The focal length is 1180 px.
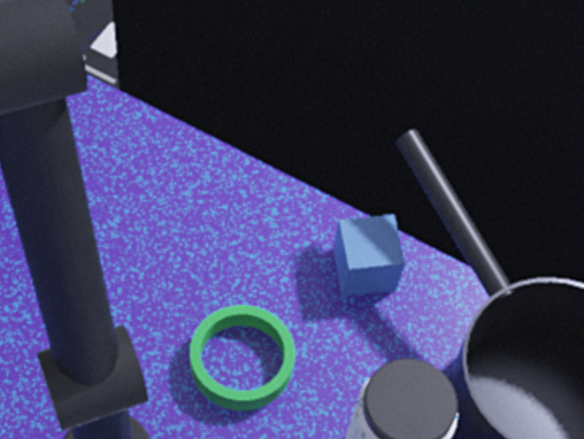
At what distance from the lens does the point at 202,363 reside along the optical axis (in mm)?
1042

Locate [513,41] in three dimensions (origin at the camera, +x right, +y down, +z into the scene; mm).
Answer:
(243, -195, 1295)

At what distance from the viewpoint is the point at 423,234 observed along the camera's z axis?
5.484 feet

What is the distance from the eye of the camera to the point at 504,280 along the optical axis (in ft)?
3.374

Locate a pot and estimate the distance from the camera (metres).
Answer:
[541,365], 1.089 metres

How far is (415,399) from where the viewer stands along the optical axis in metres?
0.917

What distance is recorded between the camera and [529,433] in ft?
3.452

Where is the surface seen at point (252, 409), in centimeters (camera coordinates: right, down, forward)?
(-3.5, 16.9, 104.7)

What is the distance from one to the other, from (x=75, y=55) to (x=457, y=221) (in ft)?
1.626

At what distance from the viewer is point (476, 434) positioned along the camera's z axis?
0.993 m

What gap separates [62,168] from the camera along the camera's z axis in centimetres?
68.7

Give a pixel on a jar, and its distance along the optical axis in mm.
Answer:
(399, 430), 902 mm

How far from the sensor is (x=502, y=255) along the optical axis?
1613mm
